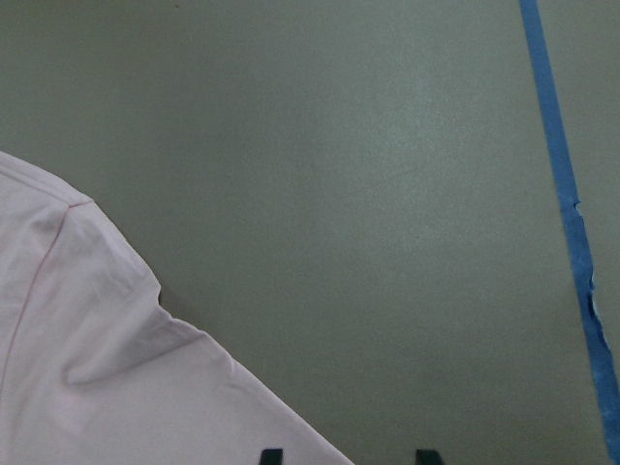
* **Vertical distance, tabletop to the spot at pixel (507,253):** 0.000 m.
